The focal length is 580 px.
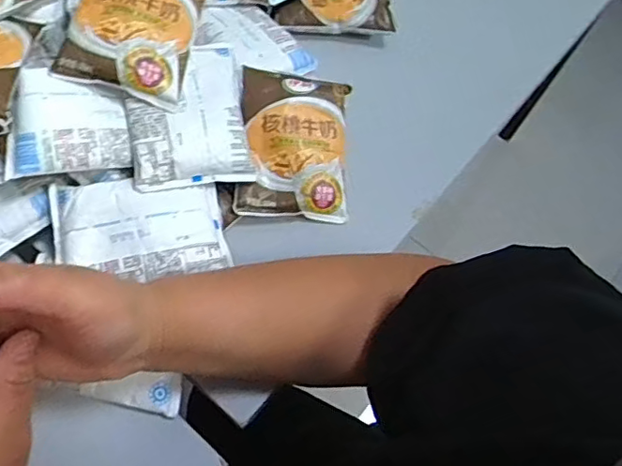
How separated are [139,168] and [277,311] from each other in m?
0.160

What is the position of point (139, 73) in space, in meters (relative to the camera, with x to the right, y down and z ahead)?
(-0.132, -0.122, 0.433)

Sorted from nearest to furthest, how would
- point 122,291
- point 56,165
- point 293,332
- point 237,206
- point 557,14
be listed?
point 122,291 → point 293,332 → point 56,165 → point 237,206 → point 557,14

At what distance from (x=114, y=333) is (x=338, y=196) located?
0.771 ft

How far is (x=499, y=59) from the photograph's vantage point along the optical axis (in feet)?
4.071

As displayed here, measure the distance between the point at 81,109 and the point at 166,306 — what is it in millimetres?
184

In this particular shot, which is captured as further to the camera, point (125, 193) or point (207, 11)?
point (207, 11)

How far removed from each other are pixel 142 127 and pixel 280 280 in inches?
6.65

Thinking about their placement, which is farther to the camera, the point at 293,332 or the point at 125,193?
the point at 125,193

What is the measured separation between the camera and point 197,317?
0.351m

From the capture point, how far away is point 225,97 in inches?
18.43

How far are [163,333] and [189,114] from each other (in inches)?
7.36

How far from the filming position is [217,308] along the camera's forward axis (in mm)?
357

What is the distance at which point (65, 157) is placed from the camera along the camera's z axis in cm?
41.8

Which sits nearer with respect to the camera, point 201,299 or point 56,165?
point 201,299

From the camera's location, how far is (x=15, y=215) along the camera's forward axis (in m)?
0.431

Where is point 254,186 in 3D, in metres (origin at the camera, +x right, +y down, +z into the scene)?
(-0.047, -0.039, 0.475)

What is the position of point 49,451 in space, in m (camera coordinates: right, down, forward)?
(-0.176, 0.147, 0.385)

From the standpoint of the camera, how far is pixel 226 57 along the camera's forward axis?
1.600 ft

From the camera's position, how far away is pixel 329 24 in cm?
56.3

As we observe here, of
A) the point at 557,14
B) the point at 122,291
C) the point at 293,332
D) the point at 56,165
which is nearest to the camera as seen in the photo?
the point at 122,291

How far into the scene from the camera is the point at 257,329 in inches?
14.54

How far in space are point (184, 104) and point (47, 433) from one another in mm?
258
